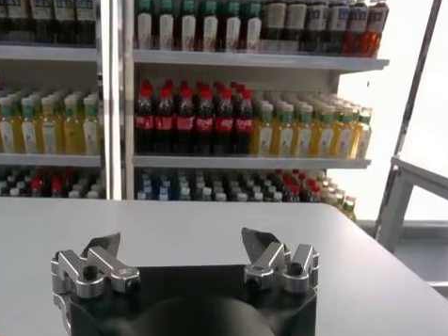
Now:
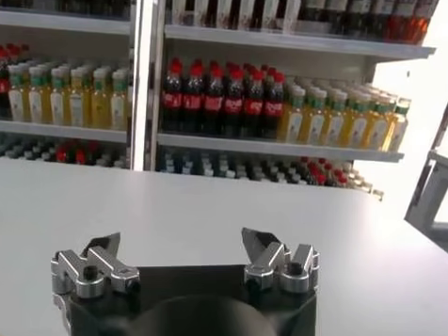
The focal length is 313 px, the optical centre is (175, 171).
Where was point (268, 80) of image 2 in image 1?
[237, 97]
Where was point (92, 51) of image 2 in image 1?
[64, 77]
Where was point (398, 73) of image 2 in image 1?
[359, 84]
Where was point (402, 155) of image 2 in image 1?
[369, 161]
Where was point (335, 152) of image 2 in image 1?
[307, 163]
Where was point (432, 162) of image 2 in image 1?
[396, 167]
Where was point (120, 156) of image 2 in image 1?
[96, 180]
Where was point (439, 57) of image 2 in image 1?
[393, 68]
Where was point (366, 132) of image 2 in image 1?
[334, 141]
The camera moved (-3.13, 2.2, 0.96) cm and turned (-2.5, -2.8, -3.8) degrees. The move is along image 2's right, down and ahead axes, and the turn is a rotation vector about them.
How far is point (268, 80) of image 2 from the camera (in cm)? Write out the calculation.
Match in image 1: (237, 97)
Lens distortion: small
Without the rotation = (237, 97) rotated by (2.5, 2.8, 3.8) degrees = (259, 86)
Parallax in x = 259 - 268 = -9 px, too small to triangulate
Depth: about 106.9 cm
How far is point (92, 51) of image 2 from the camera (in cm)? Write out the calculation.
Match in image 1: (64, 77)
Lens distortion: small
Without the rotation = (64, 77) rotated by (2.5, 2.8, 3.8) degrees = (86, 57)
Parallax in x = 86 - 92 = -6 px, too small to triangulate
Depth: about 134.6 cm
